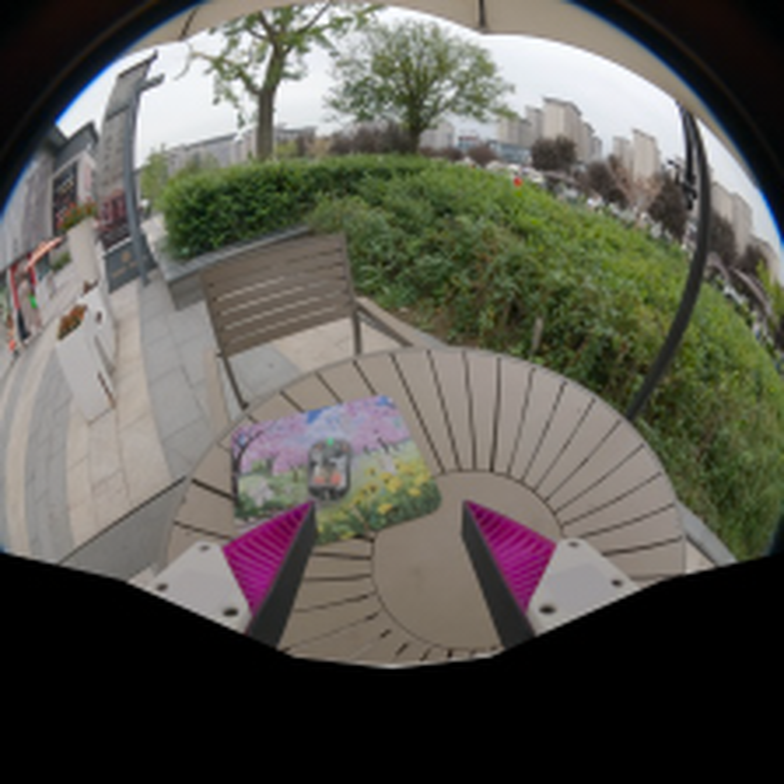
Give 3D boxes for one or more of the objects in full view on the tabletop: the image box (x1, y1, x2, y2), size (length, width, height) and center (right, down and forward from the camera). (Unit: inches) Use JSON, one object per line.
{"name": "floral mouse pad", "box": [231, 396, 441, 542], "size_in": [10.6, 8.4, 1.1], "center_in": [-3.8, 3.8, 15.8]}

